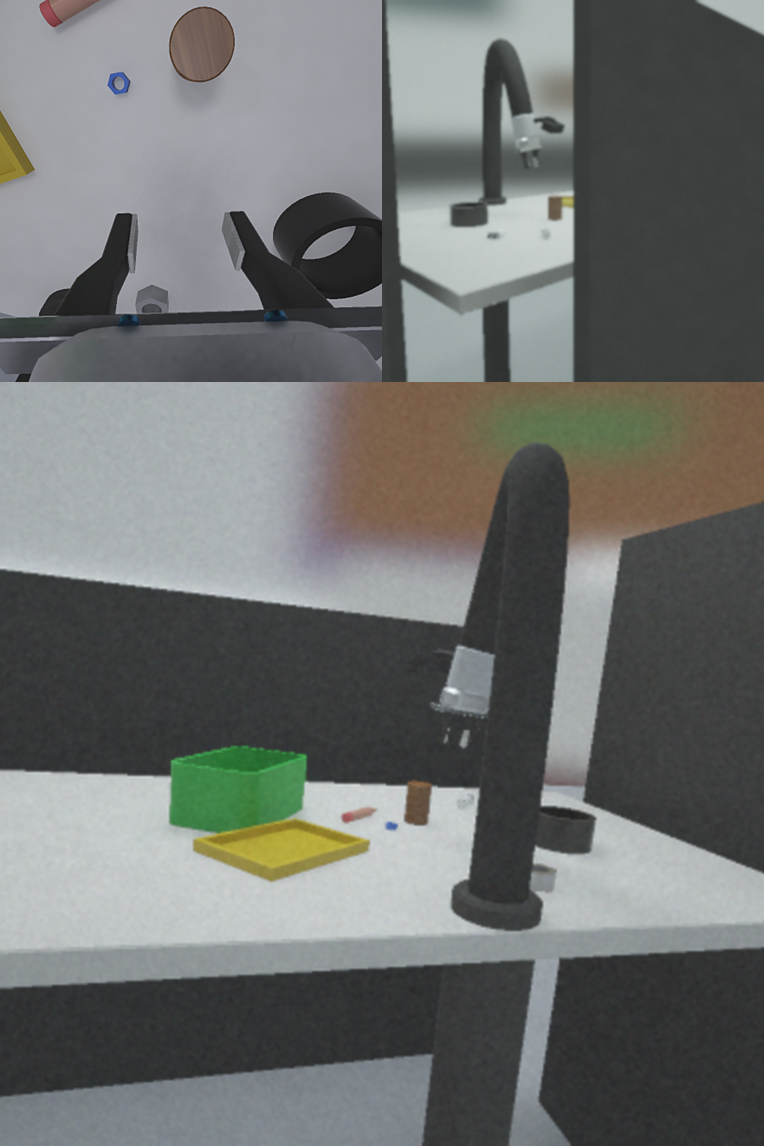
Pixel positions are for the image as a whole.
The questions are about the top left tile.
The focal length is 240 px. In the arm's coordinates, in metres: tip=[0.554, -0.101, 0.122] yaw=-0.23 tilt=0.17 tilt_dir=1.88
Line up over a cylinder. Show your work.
Cylinder: at (202, 45)
Going straight down, the gripper lands at: (179, 145)
Offset right in the picture: about 0.010 m
Offset up in the picture: about 0.075 m
Picture right, in the arm's axes = (cos(yaw), sin(yaw)) = (cos(-0.23), sin(-0.23)) = (0.974, -0.228)
Picture up, in the arm's axes = (-sin(yaw), cos(yaw)) = (0.228, 0.974)
Move = offset right * picture right + offset up * picture up = 0.010 * (0.974, -0.228) + 0.075 * (0.228, 0.974) = (0.027, 0.071) m
Target = tip + move = (0.554, -0.101) + (0.027, 0.071) = (0.581, -0.030) m
Length of the move = sqrt(0.027^2 + 0.071^2) = 0.076 m
Lined up before moving (within 0.02 m)? 0.076 >= 0.02, so no
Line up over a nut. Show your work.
Nut: at (112, 82)
Going straight down, the gripper lands at: (179, 145)
Offset right in the picture: about -0.059 m
Offset up in the picture: about 0.054 m
Picture right, in the arm's axes = (cos(yaw), sin(yaw)) = (cos(-0.23), sin(-0.23)) = (0.974, -0.228)
Picture up, in the arm's axes = (-sin(yaw), cos(yaw)) = (0.228, 0.974)
Move = offset right * picture right + offset up * picture up = -0.059 * (0.974, -0.228) + 0.054 * (0.228, 0.974) = (-0.045, 0.066) m
Target = tip + move = (0.554, -0.101) + (-0.045, 0.066) = (0.509, -0.035) m
Length of the move = sqrt((-0.045)^2 + 0.066^2) = 0.080 m
Lined up before moving (within 0.02 m)? 0.080 >= 0.02, so no
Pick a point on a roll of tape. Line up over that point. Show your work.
Roll of tape: at (350, 261)
Going straight down, the gripper lands at: (179, 145)
Offset right in the picture: about 0.179 m
Offset up in the picture: about -0.113 m
Picture right, in the arm's axes = (cos(yaw), sin(yaw)) = (cos(-0.23), sin(-0.23)) = (0.974, -0.228)
Picture up, in the arm's axes = (-sin(yaw), cos(yaw)) = (0.228, 0.974)
Move = offset right * picture right + offset up * picture up = 0.179 * (0.974, -0.228) + (-0.113) * (0.228, 0.974) = (0.149, -0.151) m
Target = tip + move = (0.554, -0.101) + (0.149, -0.151) = (0.703, -0.252) m
Length of the move = sqrt(0.149^2 + (-0.151)^2) = 0.212 m
Lined up before moving (within 0.02 m)? 0.212 >= 0.02, so no
